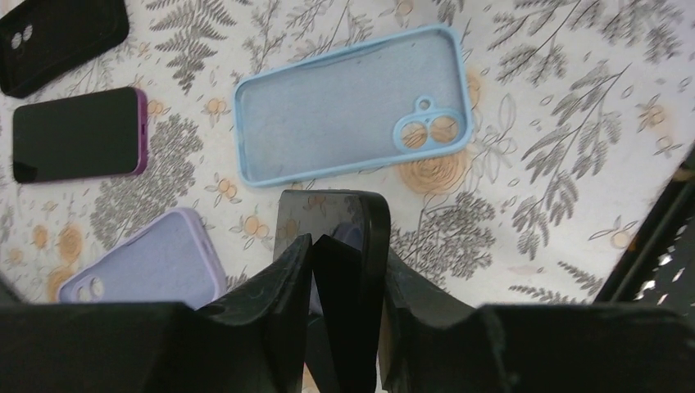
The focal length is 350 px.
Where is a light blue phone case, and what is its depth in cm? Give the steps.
Pixel: (363, 108)
Opposite edges: (235, 128), (466, 84)
Size in pixels = √((466 - 235)² + (128 - 84)²) = 235 px
Actual size ≈ 15.7 cm
Depth = focal length × actual size / size in pixels = 350 × 15.7 / 235 = 23.4 cm
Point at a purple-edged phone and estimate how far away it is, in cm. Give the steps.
Pixel: (78, 134)
Opposite edges: (76, 96), (83, 177)
Size in pixels = √((83 - 76)² + (177 - 96)²) = 81 px
Actual size ≈ 6.9 cm
Depth = focal length × actual size / size in pixels = 350 × 6.9 / 81 = 29.8 cm
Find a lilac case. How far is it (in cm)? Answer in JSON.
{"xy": [162, 268], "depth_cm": 26.3}
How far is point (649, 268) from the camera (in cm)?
17.3
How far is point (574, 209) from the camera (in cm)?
18.4
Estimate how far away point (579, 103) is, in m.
0.18
